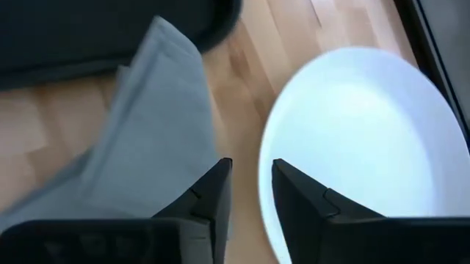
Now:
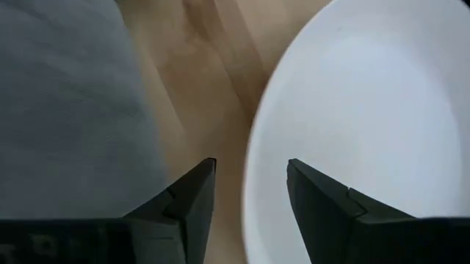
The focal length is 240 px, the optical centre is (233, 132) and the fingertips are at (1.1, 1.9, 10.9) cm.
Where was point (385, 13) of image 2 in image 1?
[357, 66]
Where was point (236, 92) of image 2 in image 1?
[257, 112]
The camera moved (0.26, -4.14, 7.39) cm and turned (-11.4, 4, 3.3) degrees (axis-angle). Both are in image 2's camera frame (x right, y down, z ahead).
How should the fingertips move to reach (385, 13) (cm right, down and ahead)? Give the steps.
Same point in image 1: (357, 66)
Lens distortion: small
Corrected for the turn = (357, 66) rotated by (11.4, -4, -3.3) degrees = (340, 7)
Parallax in x = 340 - 385 = -45 px
Pixels from centre = 340 - 233 = 107 px
Depth = (focal length * move right - pixels from centre * move ahead) / parallax = (240 * 0.26 - 107 * 7.39) / (-45) = (62.4 - 790.73) / (-45) = -728.33 / (-45) = 16.2 cm
Right of the camera: about 10.4 cm
Down from the camera: about -8.1 cm
Offset = (right, down, depth) - fingertips = (10.4, -8.1, 16.2) - (1.1, 1.9, 10.9) = (9.3, -10.0, 5.3) cm
Between the fingers? no
